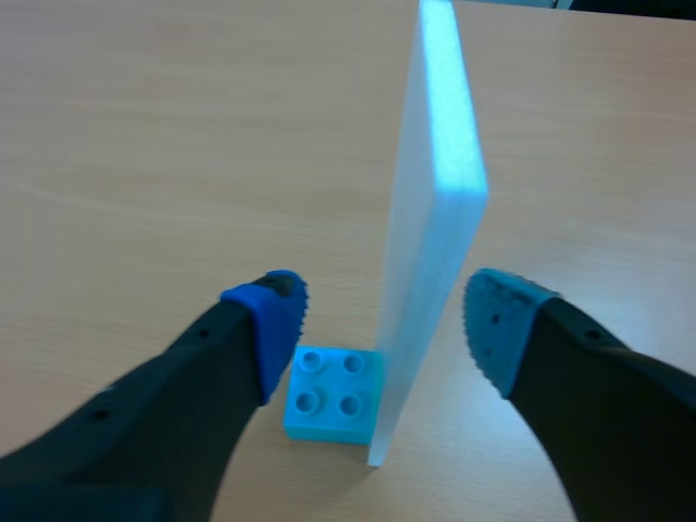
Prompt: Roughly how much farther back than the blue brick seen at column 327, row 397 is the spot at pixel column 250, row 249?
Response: 62 millimetres

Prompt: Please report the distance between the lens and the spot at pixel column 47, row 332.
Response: 193 millimetres

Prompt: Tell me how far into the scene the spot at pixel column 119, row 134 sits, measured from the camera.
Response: 268 millimetres

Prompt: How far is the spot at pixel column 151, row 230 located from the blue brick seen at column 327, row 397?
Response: 137 millimetres

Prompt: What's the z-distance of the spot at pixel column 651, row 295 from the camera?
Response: 210 millimetres

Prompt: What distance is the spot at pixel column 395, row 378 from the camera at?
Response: 110 millimetres

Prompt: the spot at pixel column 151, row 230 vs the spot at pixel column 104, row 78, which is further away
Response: the spot at pixel column 104, row 78

